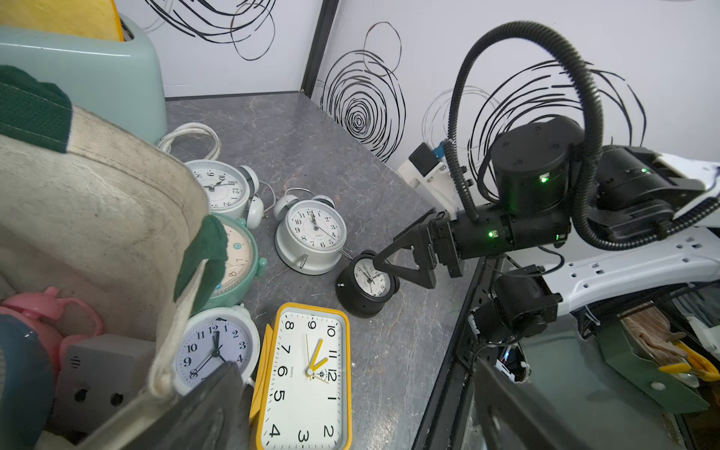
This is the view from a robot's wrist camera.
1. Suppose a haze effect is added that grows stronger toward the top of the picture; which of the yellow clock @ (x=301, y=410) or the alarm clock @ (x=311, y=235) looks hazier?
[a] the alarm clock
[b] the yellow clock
a
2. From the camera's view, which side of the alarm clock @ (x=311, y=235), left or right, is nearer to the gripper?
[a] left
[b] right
b
